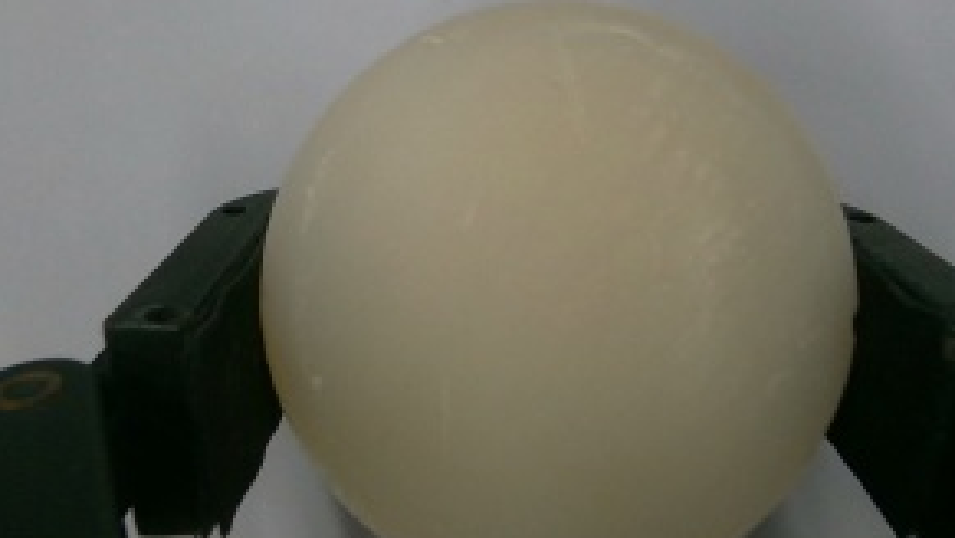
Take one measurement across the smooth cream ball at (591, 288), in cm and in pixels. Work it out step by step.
Actual size ≈ 6.3 cm
Edges: (264, 288), (854, 288)
Size in the image = 854 - 264 = 590 px
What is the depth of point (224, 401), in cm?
7.1
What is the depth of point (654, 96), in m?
0.071
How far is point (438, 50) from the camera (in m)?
0.077
